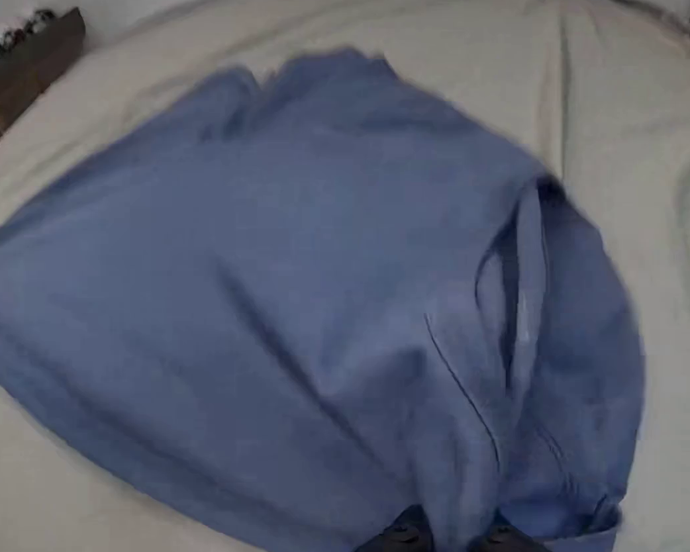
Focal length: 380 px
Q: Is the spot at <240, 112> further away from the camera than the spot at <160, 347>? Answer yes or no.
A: yes
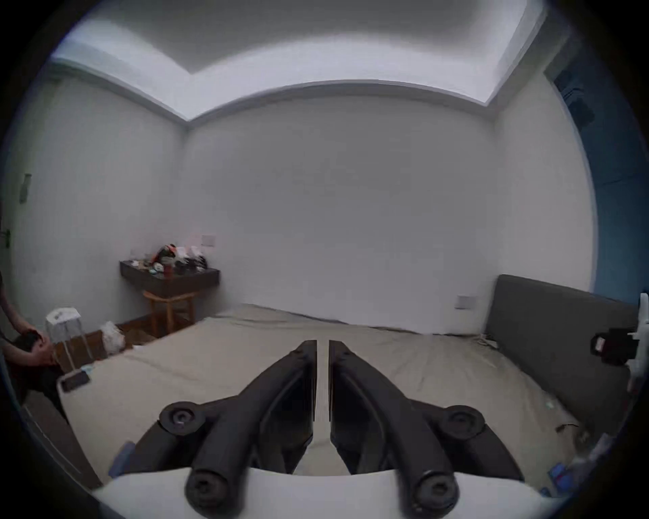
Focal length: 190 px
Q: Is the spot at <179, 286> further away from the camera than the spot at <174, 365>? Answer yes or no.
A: yes
